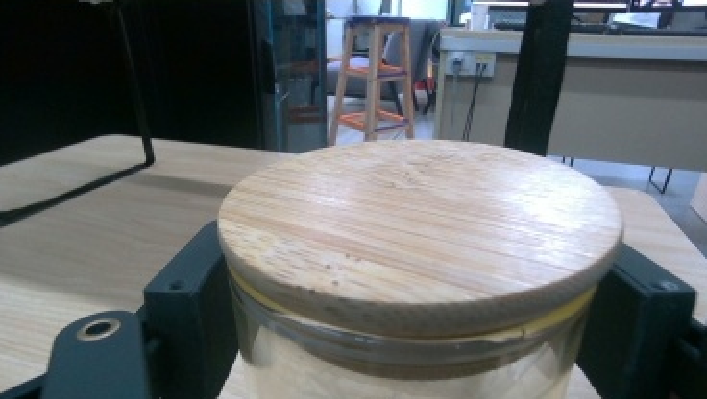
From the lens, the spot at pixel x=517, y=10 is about 6 ft away.
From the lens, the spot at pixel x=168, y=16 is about 5 ft away.
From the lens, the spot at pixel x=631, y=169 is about 8 ft away.
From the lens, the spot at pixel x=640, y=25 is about 5 ft away.
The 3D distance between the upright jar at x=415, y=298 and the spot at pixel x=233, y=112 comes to 5 ft.
